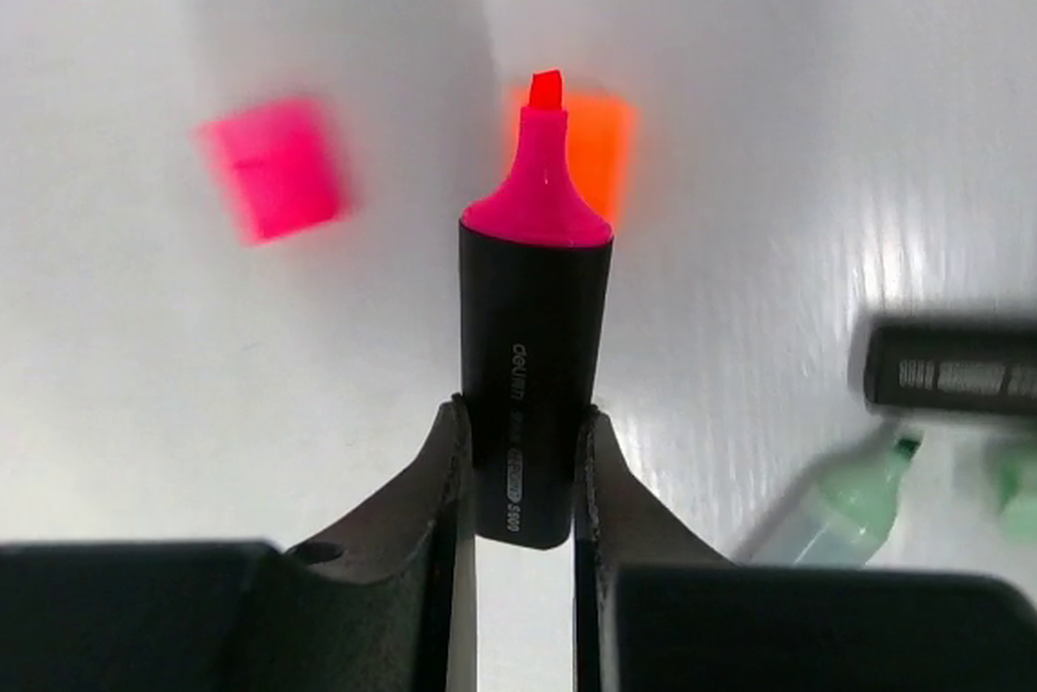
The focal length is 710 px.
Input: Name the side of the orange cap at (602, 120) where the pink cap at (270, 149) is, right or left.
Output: Left.
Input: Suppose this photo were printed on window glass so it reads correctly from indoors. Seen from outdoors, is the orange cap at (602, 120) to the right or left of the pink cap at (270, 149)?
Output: Left.
